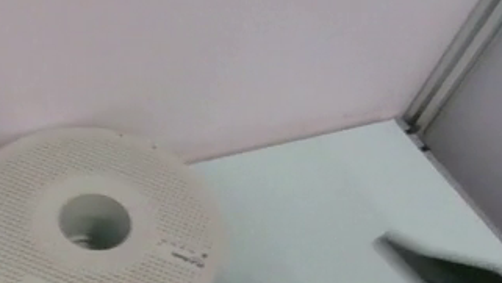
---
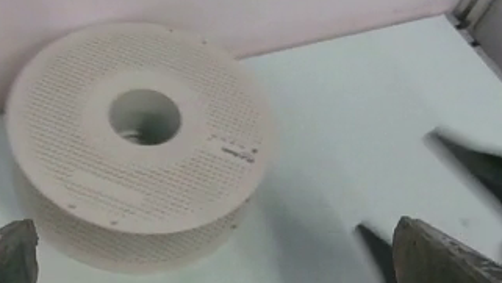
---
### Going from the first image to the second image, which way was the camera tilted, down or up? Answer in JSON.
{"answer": "down"}

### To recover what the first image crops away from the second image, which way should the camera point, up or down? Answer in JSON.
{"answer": "down"}

